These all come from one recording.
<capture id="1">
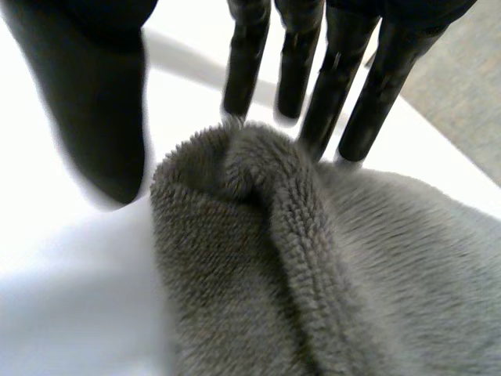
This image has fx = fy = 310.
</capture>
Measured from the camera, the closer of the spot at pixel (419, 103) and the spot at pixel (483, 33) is the spot at pixel (483, 33).
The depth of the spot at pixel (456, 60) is 65.9 cm.
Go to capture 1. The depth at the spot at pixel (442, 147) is 60.5 cm.
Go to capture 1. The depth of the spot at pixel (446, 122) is 67.0 cm.
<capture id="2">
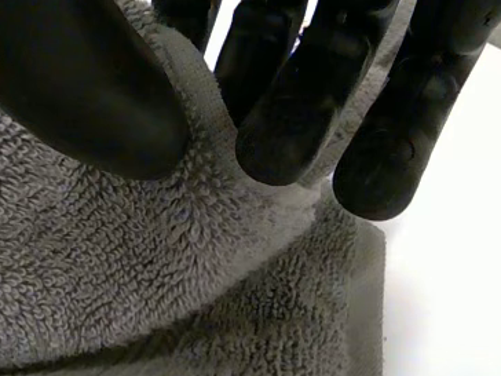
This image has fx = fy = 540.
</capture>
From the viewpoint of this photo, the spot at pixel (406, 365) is 26.4 cm away.
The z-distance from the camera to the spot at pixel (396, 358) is 26.6 cm.
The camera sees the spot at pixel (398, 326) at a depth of 27.8 cm.
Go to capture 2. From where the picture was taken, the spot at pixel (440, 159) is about 38.0 cm away.
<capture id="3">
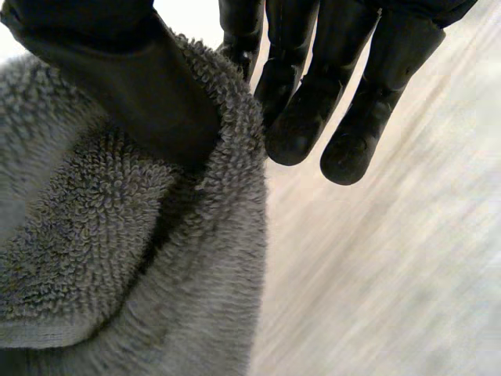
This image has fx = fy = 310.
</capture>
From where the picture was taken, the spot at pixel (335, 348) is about 47.5 cm away.
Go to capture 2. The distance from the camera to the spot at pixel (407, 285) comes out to 29.8 cm.
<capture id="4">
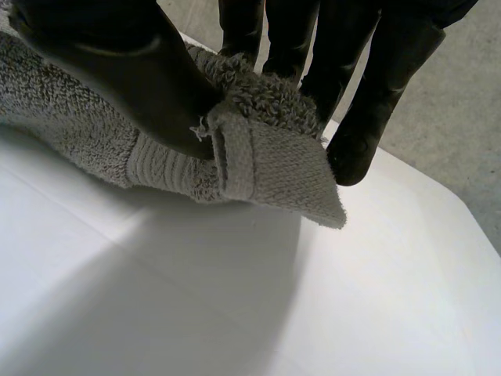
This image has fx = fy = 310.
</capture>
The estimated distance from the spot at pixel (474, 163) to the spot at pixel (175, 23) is 65.9 cm.
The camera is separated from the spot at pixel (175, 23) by 65.7 cm.
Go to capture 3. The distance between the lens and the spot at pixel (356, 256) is 52.1 cm.
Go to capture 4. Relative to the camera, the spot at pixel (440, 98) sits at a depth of 54.8 cm.
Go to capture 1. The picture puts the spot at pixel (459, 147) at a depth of 64.7 cm.
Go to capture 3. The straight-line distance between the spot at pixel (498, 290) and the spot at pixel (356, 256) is 19.5 cm.
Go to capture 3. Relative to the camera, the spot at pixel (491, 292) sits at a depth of 43.8 cm.
